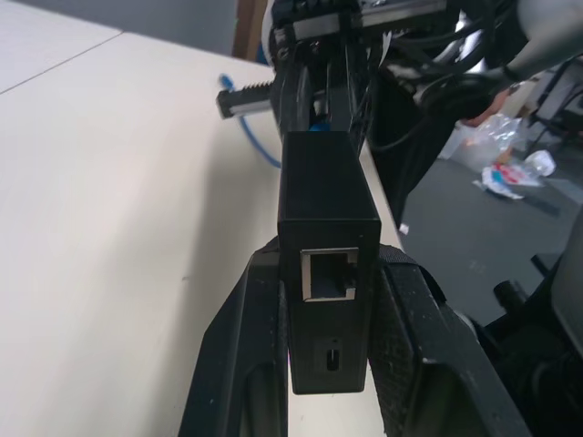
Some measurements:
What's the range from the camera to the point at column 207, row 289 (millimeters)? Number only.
221
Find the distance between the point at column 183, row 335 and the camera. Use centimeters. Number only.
19.3
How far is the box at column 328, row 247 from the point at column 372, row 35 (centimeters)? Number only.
13.1
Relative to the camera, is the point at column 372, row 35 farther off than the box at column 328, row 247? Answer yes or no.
yes
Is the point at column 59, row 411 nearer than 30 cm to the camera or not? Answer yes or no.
yes
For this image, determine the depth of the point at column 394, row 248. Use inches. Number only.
3.3
